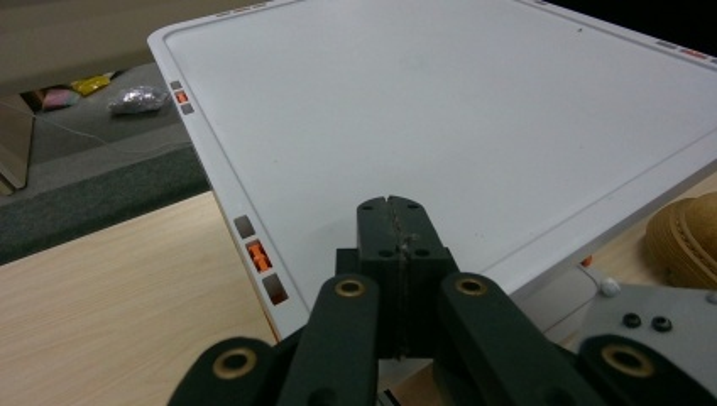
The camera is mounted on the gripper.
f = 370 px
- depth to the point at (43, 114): 172.8cm
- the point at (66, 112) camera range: 173.8cm
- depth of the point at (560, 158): 14.1cm
